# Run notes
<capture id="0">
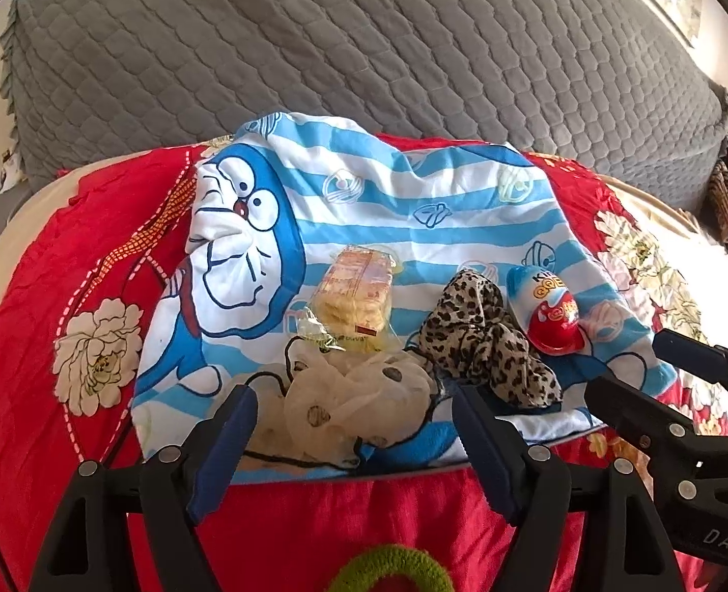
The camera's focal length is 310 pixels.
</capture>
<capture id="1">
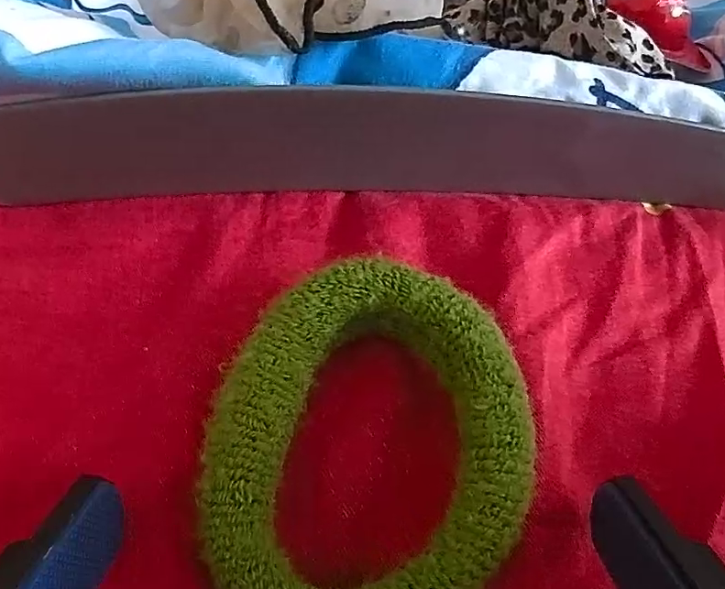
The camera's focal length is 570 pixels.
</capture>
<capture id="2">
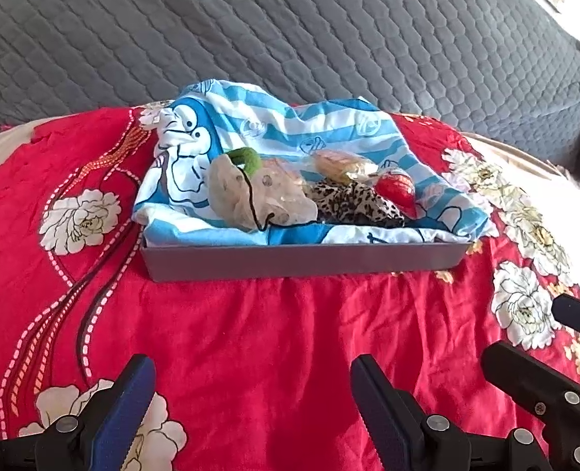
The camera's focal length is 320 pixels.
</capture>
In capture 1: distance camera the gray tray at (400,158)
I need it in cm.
That's 14.6 cm.

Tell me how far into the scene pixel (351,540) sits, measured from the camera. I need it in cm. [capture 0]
Maybe 12.3 cm.

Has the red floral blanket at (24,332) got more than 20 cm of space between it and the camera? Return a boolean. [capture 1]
false

